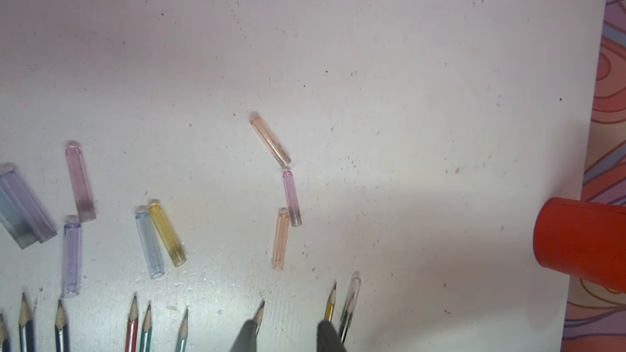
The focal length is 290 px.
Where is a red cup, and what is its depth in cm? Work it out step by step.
Location: (592, 248)
Edge pixels: (613, 288), (625, 207)
Size in the image = sqrt((625 - 613)^2 + (288 - 207)^2) = 82 px
Actual size: about 9.8 cm
Distance from the camera = focal length * actual size / size in the image = 290 * 9.8 / 82 = 34.7 cm
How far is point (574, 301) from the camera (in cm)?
51.9
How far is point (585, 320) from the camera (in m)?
0.504
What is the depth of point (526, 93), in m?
0.399
